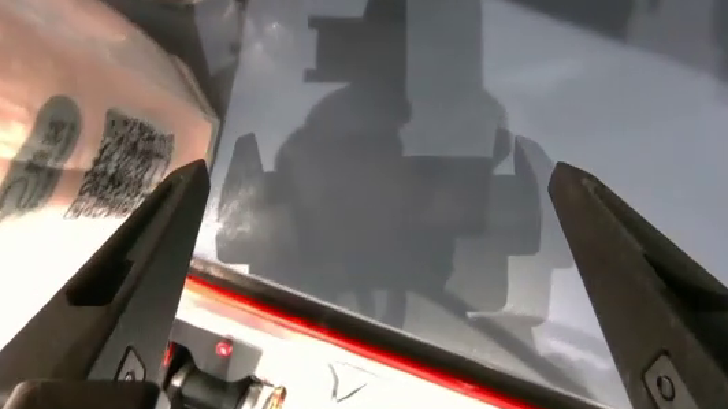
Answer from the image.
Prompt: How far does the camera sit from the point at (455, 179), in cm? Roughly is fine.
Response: 17 centimetres.

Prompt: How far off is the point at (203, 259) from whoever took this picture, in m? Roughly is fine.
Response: 0.17 metres.

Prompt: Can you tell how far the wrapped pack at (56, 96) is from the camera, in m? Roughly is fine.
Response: 0.08 metres.

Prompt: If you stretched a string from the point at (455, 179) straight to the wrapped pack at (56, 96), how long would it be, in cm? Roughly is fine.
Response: 13 centimetres.

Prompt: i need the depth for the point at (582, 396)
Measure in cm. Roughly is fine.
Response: 17 centimetres.

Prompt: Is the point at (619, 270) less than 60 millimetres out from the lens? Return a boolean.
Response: False

